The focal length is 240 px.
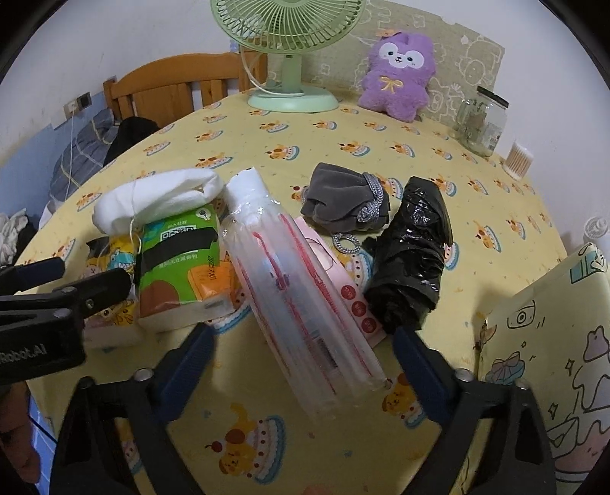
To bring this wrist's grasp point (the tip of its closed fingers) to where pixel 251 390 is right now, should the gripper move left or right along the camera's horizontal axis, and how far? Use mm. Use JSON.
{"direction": "left", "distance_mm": 26}

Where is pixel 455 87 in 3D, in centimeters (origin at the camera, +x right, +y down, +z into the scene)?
(33.8, -38.5, 32.7)

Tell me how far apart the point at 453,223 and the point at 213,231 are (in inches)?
8.00

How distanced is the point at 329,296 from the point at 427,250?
74 mm

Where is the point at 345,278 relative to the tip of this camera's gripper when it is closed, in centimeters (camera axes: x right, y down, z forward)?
(2.2, -2.6, 0.1)

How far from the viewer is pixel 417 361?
0.078 metres

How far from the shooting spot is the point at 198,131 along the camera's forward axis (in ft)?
0.897

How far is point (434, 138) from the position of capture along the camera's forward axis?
33.4 centimetres

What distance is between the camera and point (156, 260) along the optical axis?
11.2 centimetres

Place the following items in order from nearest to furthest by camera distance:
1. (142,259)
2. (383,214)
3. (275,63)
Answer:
(142,259)
(383,214)
(275,63)

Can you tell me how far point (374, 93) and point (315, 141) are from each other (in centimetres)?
23.1

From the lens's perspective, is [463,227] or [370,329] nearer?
[370,329]

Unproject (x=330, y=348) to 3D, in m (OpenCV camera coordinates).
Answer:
(0.010, 0.033, 0.083)

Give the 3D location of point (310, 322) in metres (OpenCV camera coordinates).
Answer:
(0.003, 0.024, 0.089)

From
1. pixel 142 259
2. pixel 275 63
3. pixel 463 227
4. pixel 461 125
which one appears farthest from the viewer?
pixel 275 63

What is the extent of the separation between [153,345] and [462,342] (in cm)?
18.7

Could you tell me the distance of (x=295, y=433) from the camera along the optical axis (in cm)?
8.9

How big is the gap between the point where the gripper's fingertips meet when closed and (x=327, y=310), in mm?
43

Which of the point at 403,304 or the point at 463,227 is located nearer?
the point at 403,304

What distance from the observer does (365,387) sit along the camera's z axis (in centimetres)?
7.6

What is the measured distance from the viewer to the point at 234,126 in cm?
28.1

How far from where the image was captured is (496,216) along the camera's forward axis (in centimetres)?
20.6

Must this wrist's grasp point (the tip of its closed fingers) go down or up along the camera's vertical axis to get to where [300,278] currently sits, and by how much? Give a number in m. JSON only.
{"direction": "up", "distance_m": 0.029}

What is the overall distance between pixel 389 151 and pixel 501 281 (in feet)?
0.666

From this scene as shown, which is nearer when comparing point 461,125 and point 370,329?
point 370,329

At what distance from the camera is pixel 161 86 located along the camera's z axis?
56.0cm

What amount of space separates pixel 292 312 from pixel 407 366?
0.055m
